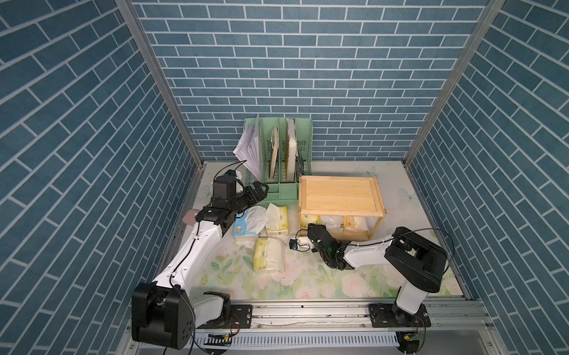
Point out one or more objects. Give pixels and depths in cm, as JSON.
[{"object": "white paper stack", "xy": [248, 149], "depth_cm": 92.3}, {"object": "brown edged book", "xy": [275, 149], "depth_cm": 101.1}]
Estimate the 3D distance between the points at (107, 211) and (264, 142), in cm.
70.3
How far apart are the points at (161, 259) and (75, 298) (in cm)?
36.6
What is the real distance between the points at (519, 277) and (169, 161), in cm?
134.0
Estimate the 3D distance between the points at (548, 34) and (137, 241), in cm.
138.6
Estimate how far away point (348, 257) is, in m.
0.642
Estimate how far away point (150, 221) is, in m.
0.848
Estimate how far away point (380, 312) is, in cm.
75.3
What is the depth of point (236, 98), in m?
0.979
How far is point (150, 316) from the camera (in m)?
0.421
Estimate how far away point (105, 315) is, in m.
0.646
